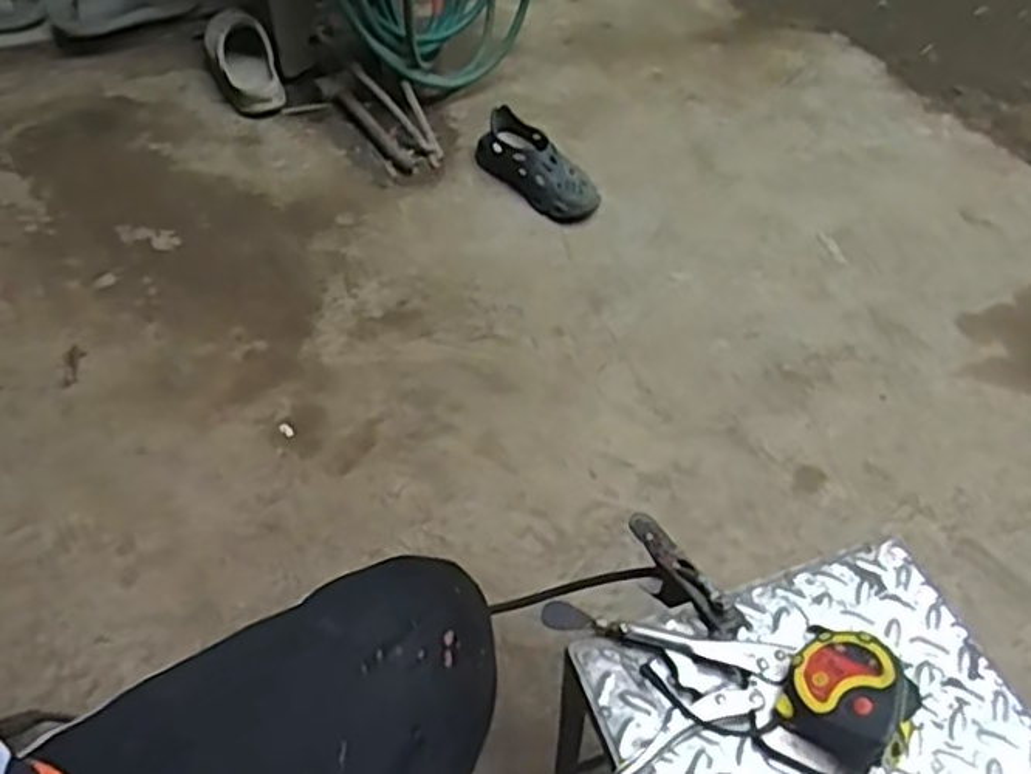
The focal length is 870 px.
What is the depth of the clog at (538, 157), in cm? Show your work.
Edge pixels: (487, 131), (593, 212)
Physical size: about 23.7 cm
Size in pixels = sqrt((593 - 487)^2 + (212 - 131)^2) = 133 px
Distance from the camera = focal length * physical size / size in pixels = 870 * 23.7 / 133 = 155.0 cm
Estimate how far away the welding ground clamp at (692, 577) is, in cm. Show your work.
Edge pixels: (628, 521), (734, 636)
Physical size: about 13.1 cm
Size in pixels = sqrt((734 - 628)^2 + (636 - 521)^2) = 156 px
Distance from the camera = focal length * physical size / size in pixels = 870 * 13.1 / 156 = 73.1 cm
